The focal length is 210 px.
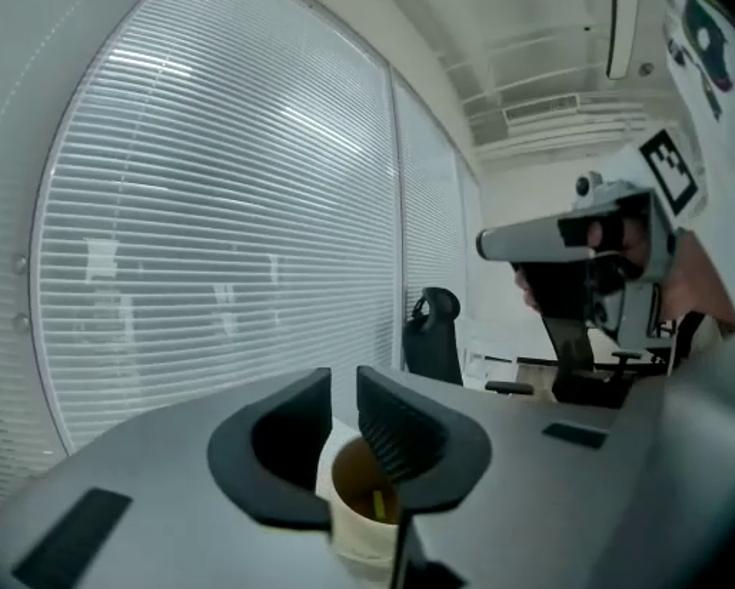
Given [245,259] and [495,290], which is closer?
[245,259]

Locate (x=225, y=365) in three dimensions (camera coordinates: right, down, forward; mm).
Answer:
(-305, 163, 407)

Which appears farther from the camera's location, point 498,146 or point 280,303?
point 498,146

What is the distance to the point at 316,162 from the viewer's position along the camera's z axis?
0.555 m

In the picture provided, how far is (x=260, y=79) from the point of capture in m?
0.371

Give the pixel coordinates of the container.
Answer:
[369,516]

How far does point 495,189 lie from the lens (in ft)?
8.849

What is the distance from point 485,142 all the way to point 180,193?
11.656 ft

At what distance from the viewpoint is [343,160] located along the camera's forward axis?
637 mm

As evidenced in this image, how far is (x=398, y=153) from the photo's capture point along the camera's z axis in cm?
90.2

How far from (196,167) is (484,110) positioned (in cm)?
349.4

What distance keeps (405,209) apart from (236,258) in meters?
0.784

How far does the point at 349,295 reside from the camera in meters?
0.705

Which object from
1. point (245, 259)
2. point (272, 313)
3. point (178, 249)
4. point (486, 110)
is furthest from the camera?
point (486, 110)

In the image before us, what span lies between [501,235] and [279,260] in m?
0.477

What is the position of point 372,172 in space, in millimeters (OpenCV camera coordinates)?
(26, -474, 757)

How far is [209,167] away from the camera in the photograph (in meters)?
0.336

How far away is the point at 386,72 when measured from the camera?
0.831m
